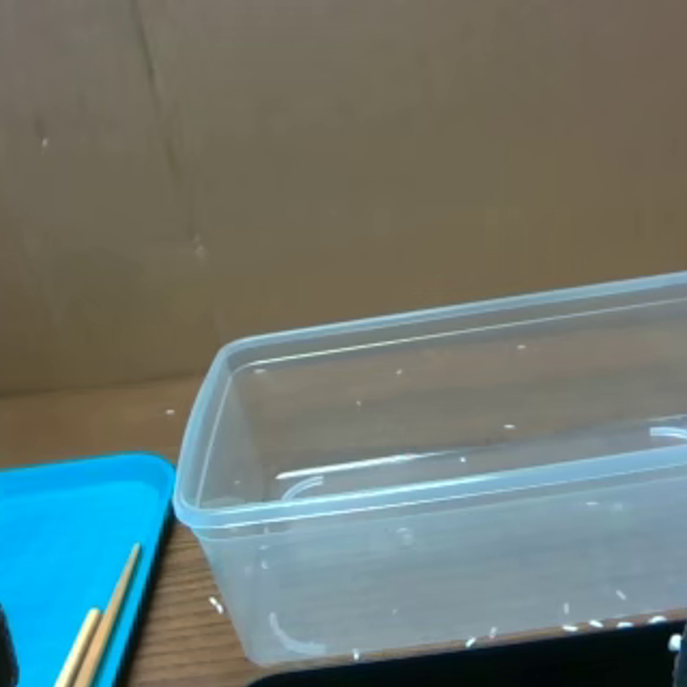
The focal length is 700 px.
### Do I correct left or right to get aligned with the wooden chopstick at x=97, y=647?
left

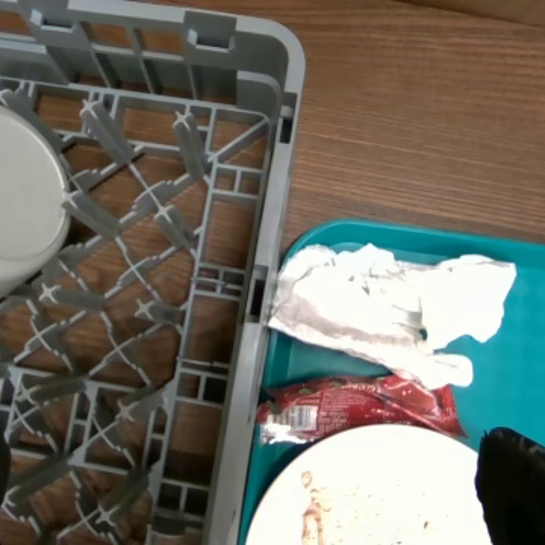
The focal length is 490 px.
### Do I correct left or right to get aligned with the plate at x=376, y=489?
right

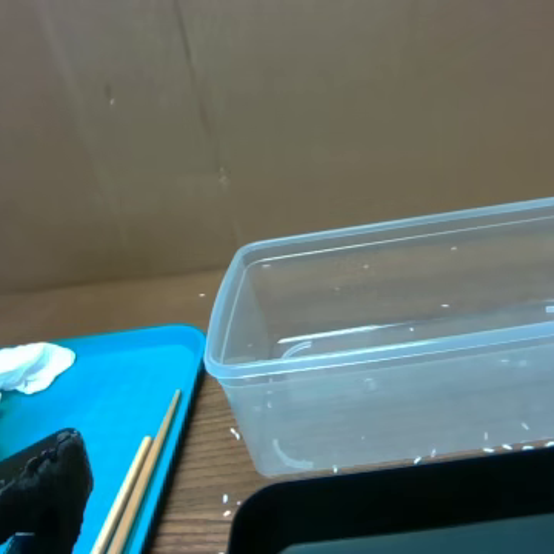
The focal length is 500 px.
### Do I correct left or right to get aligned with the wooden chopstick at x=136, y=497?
left

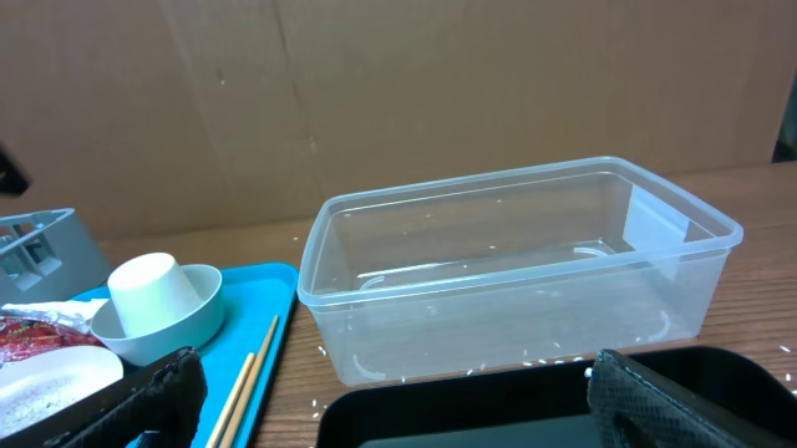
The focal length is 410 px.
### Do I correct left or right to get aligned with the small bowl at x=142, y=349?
left

